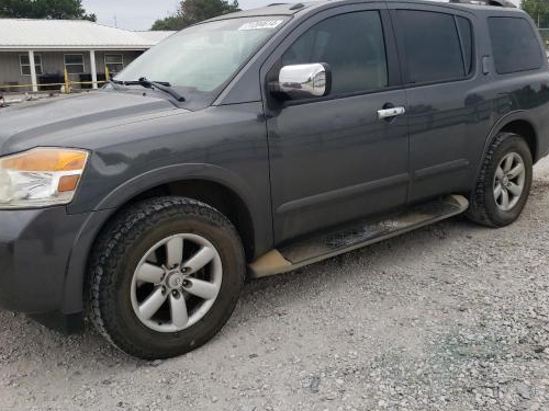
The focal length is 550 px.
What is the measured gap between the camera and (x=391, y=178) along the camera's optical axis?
148 inches

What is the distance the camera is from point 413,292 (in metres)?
3.65

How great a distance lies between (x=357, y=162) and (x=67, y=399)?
2114 millimetres

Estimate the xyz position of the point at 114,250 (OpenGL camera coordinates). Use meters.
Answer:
(-0.75, -0.21, -2.58)

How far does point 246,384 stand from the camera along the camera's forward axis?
269 cm

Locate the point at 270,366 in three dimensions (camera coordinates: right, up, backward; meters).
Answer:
(-0.02, -0.82, -2.83)

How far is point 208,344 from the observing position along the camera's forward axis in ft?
9.93

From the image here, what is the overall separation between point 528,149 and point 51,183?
406 centimetres

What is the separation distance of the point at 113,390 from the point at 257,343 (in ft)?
2.60

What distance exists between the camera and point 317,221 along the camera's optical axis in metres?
3.45

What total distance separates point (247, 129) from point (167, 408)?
1462mm

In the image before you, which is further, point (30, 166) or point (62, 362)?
point (62, 362)

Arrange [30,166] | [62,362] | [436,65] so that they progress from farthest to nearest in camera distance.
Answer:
1. [436,65]
2. [62,362]
3. [30,166]

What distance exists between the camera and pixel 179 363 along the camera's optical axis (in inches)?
113

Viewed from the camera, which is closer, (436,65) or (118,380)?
(118,380)

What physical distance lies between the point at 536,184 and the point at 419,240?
2537 millimetres

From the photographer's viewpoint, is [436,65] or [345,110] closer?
[345,110]

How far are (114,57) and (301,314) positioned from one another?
104 feet

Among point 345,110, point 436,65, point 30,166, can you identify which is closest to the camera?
point 30,166

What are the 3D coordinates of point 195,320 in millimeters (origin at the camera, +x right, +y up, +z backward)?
(-411, -602, -2906)

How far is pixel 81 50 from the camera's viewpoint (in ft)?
101

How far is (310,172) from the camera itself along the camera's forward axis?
329 centimetres

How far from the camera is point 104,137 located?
259cm
